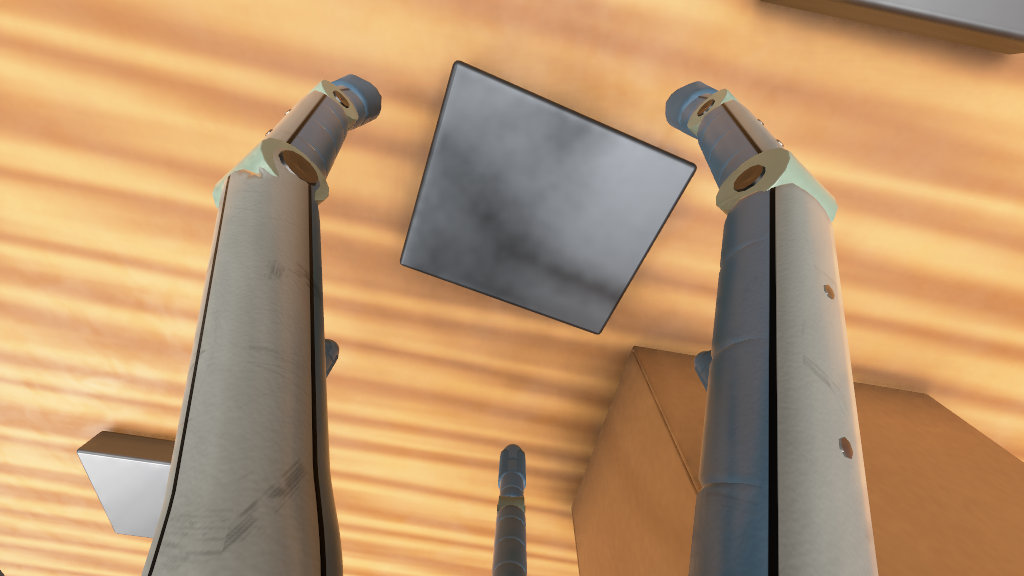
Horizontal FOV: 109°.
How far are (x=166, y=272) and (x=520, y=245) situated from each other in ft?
0.775

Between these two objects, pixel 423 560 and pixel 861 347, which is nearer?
pixel 861 347

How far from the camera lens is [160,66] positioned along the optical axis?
19.3cm

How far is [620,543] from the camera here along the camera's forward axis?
0.740 feet

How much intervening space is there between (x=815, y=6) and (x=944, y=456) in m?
0.249

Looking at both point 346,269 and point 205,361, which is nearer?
point 205,361

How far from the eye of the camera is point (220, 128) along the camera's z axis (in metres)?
0.205

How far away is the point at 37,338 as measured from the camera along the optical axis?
10.69 inches

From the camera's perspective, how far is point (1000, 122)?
7.57 inches

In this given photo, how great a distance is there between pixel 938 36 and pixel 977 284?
15.9 centimetres

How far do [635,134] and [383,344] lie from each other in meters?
0.211

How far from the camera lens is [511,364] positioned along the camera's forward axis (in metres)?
0.269

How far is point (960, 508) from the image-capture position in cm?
17.6

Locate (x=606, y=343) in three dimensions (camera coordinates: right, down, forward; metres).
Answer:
(0.066, 0.039, 0.258)

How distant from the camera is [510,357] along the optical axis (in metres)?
0.266

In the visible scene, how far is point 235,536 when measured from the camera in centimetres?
3.3

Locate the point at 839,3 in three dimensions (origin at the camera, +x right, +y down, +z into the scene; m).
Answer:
(0.139, -0.121, 0.158)

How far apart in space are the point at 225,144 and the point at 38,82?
0.316 feet

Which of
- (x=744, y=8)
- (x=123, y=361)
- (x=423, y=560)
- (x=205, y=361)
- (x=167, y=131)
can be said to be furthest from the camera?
(x=423, y=560)

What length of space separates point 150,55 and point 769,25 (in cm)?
30.9

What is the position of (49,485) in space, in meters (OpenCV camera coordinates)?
(-0.430, 0.184, 0.345)

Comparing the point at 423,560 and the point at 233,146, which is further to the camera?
the point at 423,560

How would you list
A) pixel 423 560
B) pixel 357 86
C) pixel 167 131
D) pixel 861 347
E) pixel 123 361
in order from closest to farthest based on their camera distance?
pixel 357 86
pixel 167 131
pixel 861 347
pixel 123 361
pixel 423 560
